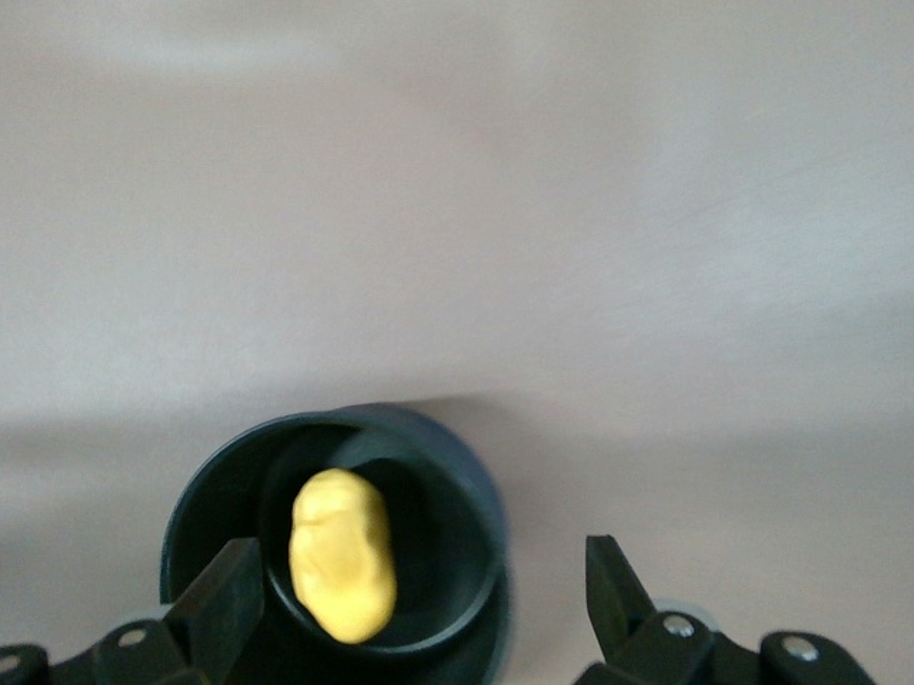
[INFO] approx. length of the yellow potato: 87 mm.
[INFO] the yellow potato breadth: 50 mm.
